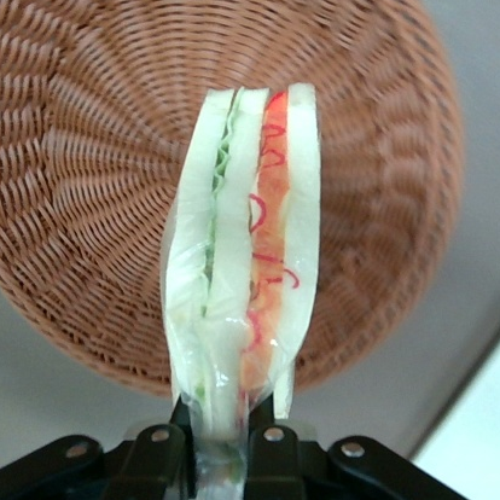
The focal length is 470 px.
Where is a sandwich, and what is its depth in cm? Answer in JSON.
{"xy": [244, 259], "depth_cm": 14.8}
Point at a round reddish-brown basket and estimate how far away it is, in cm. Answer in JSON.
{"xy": [57, 169], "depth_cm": 31.1}
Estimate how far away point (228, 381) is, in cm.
13.6
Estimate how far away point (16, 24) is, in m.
0.258
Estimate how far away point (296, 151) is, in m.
0.166
